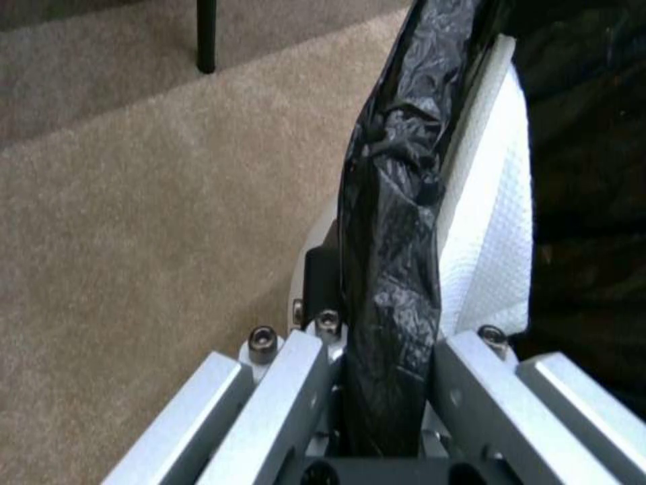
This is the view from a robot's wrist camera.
The camera's distance to the spot at pixel [248, 456] comes out to 6.2 cm.
In this image, the depth of the spot at pixel [17, 419] is roughly 31.4 cm.
Measured from the camera, the spot at pixel [241, 221] is 44.9 cm away.
The range from the camera to the spot at pixel [258, 447] is 6.3 cm.
The estimated depth of the spot at pixel [439, 45] from the camera is 11.1 cm.
Measured in 3D, the distance from the spot at pixel [17, 419] to the spot at pixel [439, 45] is 43.2 cm.
